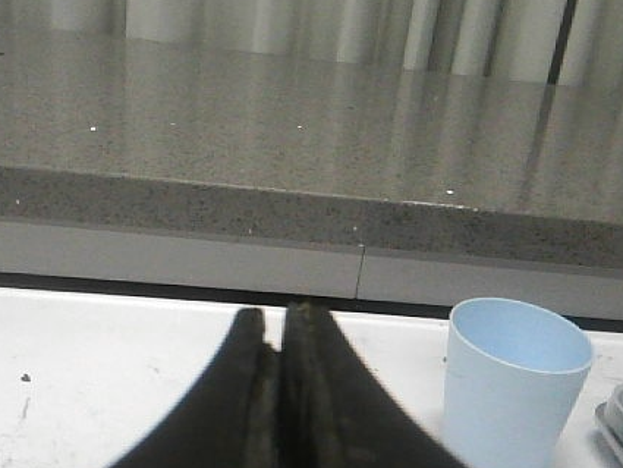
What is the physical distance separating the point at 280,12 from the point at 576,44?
1.549 ft

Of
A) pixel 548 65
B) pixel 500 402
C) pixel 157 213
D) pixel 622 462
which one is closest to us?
pixel 500 402

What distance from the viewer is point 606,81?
1.195 metres

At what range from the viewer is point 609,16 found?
1.147 metres

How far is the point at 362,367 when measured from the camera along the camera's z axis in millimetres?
102

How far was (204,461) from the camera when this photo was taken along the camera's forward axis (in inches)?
2.94

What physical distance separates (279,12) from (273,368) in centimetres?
104.2

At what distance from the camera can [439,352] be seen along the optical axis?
532 millimetres

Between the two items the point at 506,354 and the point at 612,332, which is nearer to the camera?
the point at 506,354

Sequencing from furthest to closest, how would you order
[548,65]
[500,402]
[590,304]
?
[548,65] → [590,304] → [500,402]

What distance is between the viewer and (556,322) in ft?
1.386

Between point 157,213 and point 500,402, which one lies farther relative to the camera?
point 157,213

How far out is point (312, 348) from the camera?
10.5cm

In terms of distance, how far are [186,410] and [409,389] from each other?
41.1 cm

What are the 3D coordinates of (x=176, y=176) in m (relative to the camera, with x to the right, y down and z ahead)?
(-0.098, -0.042, 0.520)

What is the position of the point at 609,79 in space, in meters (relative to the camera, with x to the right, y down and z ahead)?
(0.488, -0.254, 1.194)

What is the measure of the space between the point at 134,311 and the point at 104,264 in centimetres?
4.8

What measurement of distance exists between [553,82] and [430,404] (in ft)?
2.822

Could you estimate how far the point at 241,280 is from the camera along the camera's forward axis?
22.19 inches

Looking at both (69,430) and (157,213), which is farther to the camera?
(157,213)

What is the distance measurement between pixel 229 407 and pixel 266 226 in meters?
0.446

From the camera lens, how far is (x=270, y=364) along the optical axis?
11.2 cm

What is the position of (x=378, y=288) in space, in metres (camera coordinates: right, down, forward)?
(0.053, 0.043, 0.577)
